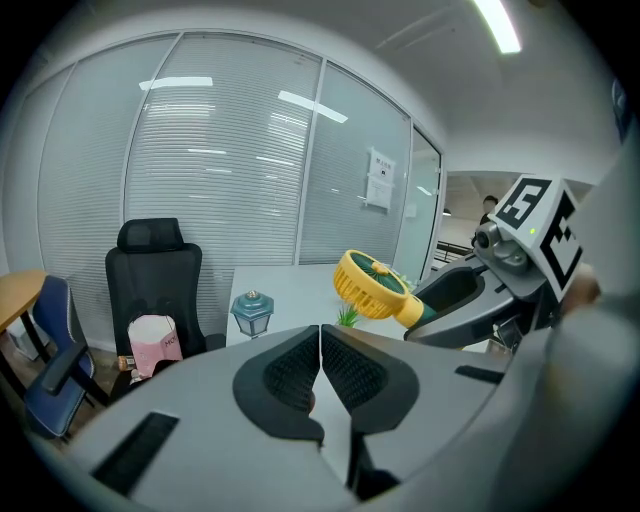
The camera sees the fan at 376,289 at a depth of 111 mm.
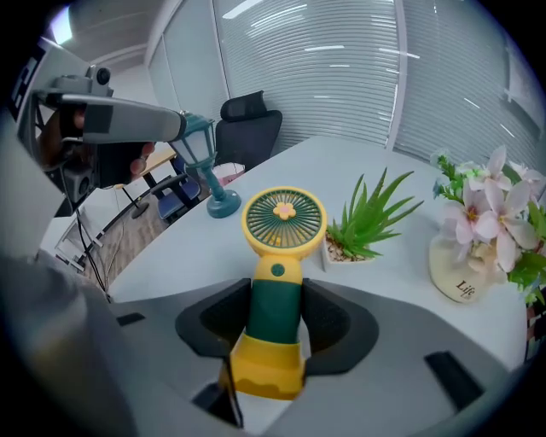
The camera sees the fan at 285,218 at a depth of 108 mm.
